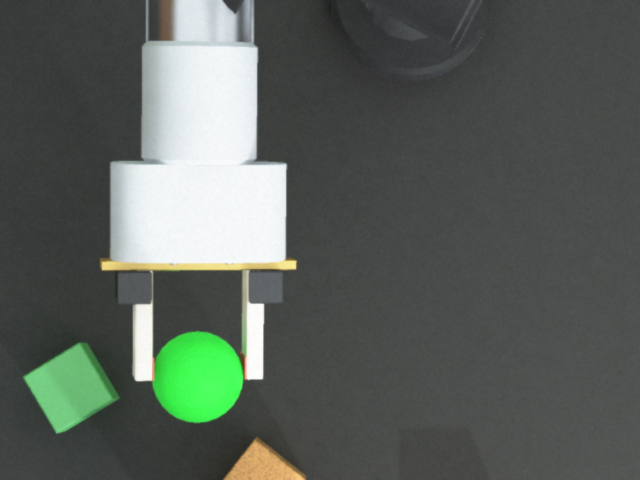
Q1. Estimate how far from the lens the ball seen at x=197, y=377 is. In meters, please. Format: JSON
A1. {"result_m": 1.19}

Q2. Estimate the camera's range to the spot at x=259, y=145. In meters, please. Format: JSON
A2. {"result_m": 1.36}

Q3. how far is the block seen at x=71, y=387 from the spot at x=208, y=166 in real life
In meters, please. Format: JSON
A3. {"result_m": 0.21}

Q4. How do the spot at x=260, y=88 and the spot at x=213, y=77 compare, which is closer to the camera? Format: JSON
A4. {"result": "spot at x=213, y=77"}

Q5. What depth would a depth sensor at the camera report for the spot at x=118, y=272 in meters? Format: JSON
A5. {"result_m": 1.19}

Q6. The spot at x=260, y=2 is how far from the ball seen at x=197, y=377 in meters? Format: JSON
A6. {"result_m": 0.31}

